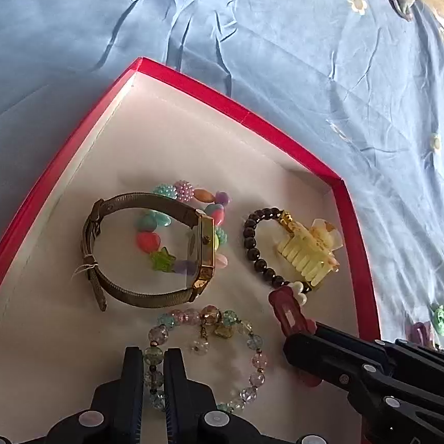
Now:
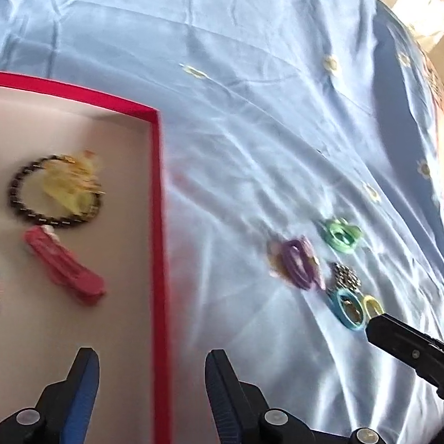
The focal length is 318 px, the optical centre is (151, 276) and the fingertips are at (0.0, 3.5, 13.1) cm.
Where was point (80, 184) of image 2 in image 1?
[329, 259]
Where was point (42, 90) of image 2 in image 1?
[243, 121]
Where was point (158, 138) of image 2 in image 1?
[352, 213]
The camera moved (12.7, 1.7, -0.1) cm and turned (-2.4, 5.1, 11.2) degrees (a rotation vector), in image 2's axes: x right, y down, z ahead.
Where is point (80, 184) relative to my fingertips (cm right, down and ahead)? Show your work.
Same point in image 1: (329, 259)
Lens distortion: too large to triangulate
Depth by eye ≈ 17.5 cm
Right of the camera ≈ -4.1 cm
Down from the camera ≈ -5.3 cm
Offset = (right, down, depth) − fingertips = (-4.1, -5.3, 17.5) − (0.0, 3.5, 13.1) = (-4.1, -8.8, 4.4) cm
If I closed now, would that point be between the fingertips? no
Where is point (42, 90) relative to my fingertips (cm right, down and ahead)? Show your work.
Same point in image 1: (243, 121)
Lens distortion: too large to triangulate
Depth by eye ≈ 22.9 cm
Right of the camera ≈ -9.5 cm
Down from the camera ≈ -16.2 cm
Offset = (right, down, depth) − fingertips = (-9.5, -16.2, 22.9) − (0.0, 3.5, 13.1) = (-9.5, -19.7, 9.8) cm
If I closed now, would that point be between the fingertips? no
